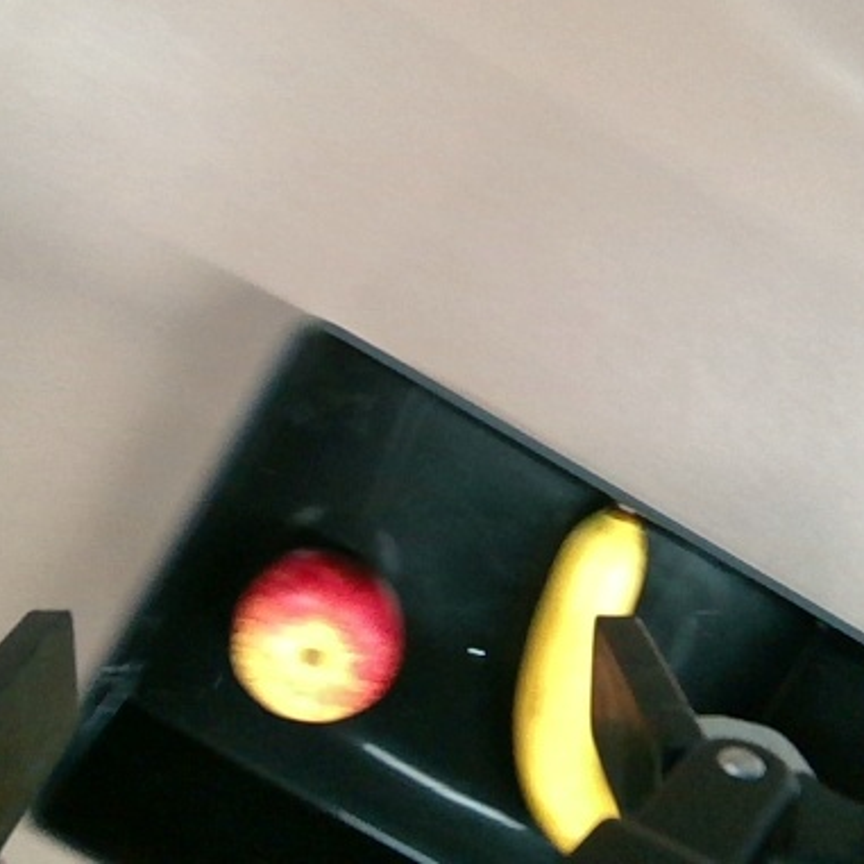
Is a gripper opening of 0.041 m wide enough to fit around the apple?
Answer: no
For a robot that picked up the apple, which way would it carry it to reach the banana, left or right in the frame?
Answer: right
